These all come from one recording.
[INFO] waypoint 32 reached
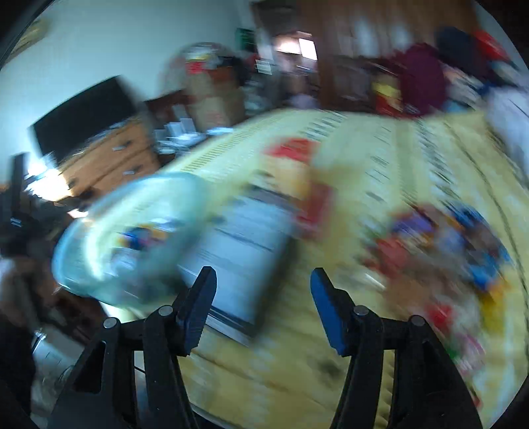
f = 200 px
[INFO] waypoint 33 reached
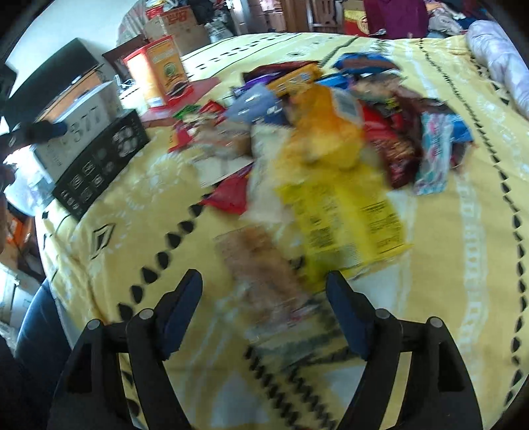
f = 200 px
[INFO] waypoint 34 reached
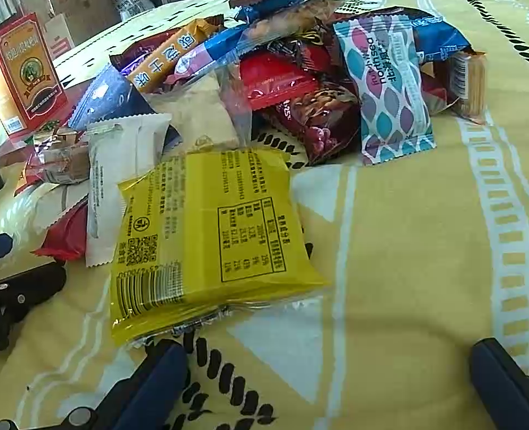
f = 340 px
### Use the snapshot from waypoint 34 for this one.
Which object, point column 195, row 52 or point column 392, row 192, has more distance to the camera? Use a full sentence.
Comparing how far point column 195, row 52 and point column 392, row 192 are from the camera, the farther is point column 195, row 52.

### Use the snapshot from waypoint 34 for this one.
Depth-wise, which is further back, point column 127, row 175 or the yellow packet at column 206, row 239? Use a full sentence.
In terms of distance to the camera, between point column 127, row 175 and the yellow packet at column 206, row 239 the larger belongs to point column 127, row 175.

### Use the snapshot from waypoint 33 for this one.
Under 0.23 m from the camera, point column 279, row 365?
yes

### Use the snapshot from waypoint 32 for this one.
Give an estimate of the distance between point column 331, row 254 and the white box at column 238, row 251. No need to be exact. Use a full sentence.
The Euclidean distance from point column 331, row 254 to the white box at column 238, row 251 measures 0.21 m.

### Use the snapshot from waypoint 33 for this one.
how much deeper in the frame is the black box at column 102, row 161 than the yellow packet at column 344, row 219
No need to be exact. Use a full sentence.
The additional distance from the camera to the black box at column 102, row 161, beyond the yellow packet at column 344, row 219, is 0.10 m.

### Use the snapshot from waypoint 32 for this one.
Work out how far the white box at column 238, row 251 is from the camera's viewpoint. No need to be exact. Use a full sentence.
The estimated depth of the white box at column 238, row 251 from the camera is 0.20 m.

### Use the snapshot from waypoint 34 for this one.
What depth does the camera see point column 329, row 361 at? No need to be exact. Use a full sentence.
Point column 329, row 361 lies at roughly 0.09 m from the camera.

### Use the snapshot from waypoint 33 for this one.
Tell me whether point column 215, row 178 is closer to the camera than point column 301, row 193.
no

